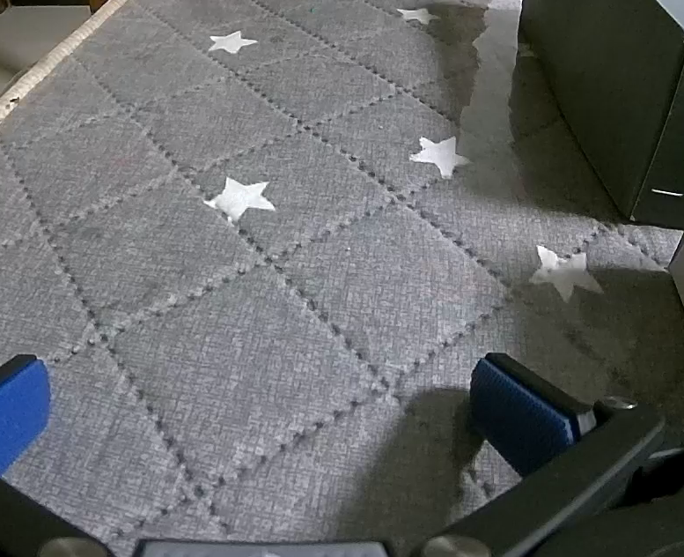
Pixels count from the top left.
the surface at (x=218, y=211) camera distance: 216 millimeters
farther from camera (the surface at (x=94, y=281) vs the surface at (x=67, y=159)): the surface at (x=67, y=159)
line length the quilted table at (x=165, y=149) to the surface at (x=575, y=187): 158 millimeters
